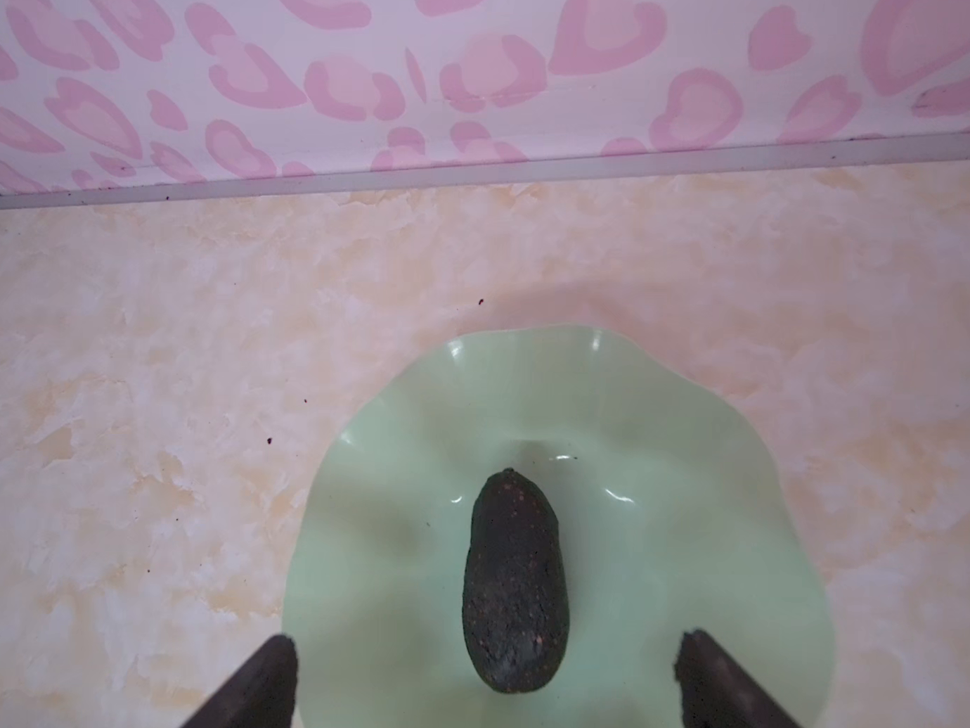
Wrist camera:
<question>Which side should the gripper move toward to increase its distance from the fruit bowl at (x=649, y=463)?</question>
<answer>left</answer>
<question>To be placed on the fruit bowl at (x=649, y=463), does the avocado have to go down or up in the frame?</question>
<answer>up</answer>
<question>left or right: gripper position relative to the avocado in the image?</question>
<answer>left</answer>
<question>Would the fingertips end up short of the avocado if the gripper moved forward exactly 10 centimetres?</question>
<answer>no</answer>
